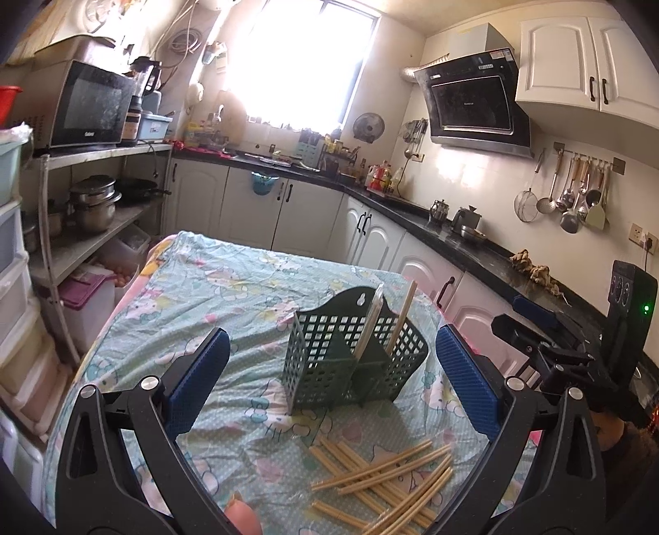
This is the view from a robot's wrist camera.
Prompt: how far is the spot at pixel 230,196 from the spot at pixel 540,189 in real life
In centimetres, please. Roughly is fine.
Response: The actual distance between the spot at pixel 540,189 and the spot at pixel 230,196 is close to 184 cm.

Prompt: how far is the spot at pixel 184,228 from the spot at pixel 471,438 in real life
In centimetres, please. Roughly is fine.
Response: The actual distance between the spot at pixel 471,438 and the spot at pixel 184,228 is close to 187 cm.

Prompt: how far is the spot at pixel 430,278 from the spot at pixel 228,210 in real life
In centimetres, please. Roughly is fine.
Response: The actual distance between the spot at pixel 228,210 and the spot at pixel 430,278 is close to 135 cm.

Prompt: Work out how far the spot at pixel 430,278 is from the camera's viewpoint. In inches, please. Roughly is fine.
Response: The range from the camera to the spot at pixel 430,278 is 35 in.

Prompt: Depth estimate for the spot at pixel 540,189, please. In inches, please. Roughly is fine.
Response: The distance between the lens and the spot at pixel 540,189 is 35 in.

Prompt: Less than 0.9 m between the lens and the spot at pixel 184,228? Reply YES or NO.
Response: NO.

